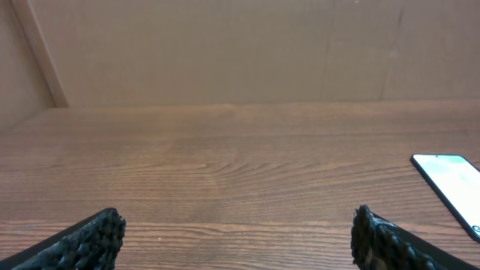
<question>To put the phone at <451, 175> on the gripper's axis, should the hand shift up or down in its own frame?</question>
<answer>down</answer>
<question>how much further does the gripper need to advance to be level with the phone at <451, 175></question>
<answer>21.4 centimeters</answer>
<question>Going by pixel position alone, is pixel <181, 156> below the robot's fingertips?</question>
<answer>no</answer>
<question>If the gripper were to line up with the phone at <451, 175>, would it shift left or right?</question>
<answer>right</answer>
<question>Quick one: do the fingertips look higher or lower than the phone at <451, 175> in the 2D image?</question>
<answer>lower</answer>
